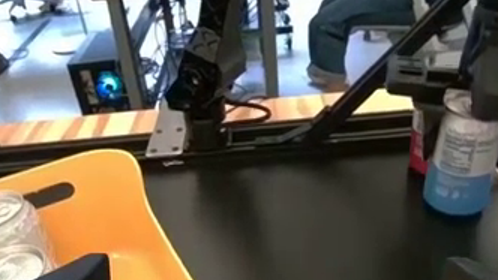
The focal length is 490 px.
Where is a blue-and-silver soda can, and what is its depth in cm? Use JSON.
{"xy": [458, 189], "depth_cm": 50.3}
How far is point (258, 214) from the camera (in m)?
0.581
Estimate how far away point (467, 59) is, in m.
0.439
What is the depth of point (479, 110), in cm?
39.4
